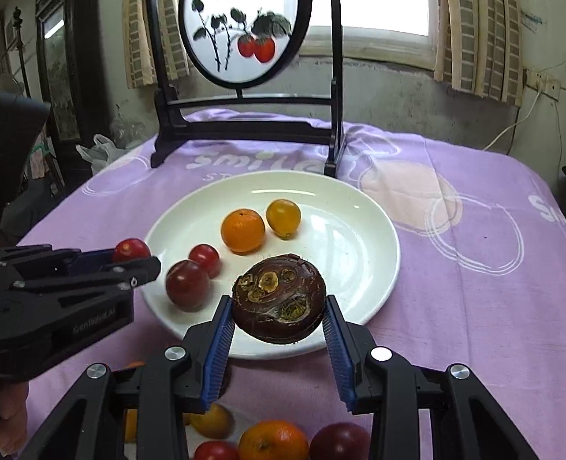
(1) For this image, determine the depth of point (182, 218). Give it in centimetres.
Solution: Around 30.8cm.
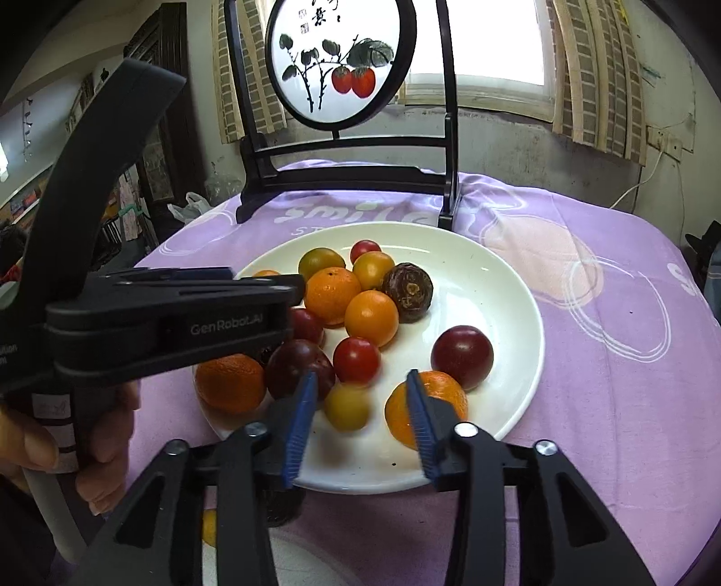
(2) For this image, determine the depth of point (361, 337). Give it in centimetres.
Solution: Around 17.9cm.
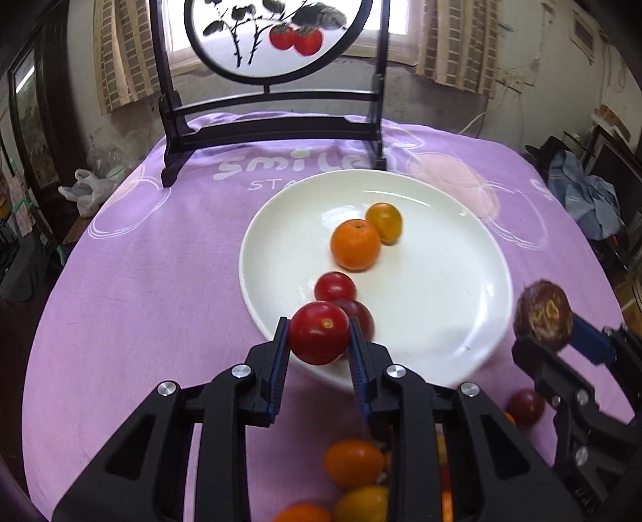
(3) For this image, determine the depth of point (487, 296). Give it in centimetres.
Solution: Around 19.4cm.
